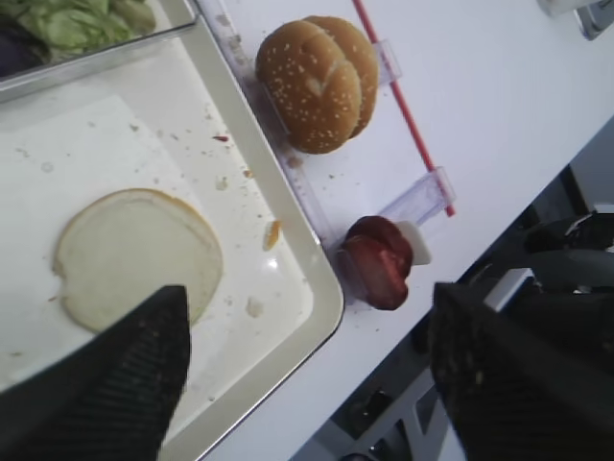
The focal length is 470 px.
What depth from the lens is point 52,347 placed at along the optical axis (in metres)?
0.251

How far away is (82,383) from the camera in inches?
2.88

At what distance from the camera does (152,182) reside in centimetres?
29.4

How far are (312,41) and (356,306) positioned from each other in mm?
208

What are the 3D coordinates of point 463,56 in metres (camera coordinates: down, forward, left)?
(-0.168, 0.521, -0.171)

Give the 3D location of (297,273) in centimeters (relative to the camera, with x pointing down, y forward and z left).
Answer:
(4.8, 35.1, 0.8)

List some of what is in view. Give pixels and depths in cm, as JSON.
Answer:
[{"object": "long tray", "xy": [322, 284], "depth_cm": 34.8}]

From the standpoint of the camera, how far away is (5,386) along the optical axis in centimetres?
23.7

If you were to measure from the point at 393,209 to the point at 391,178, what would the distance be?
0.029 meters

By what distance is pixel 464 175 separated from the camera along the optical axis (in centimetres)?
49.3

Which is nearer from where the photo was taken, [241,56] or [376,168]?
[241,56]

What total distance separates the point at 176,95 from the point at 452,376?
0.264 meters

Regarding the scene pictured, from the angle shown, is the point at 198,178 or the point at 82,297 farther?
the point at 198,178

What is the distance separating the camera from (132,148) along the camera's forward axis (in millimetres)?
290

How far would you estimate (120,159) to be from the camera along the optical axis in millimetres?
285

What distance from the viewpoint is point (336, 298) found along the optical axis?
1.127 feet

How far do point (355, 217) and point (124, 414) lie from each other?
1.057 ft

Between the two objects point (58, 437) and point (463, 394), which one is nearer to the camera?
point (58, 437)
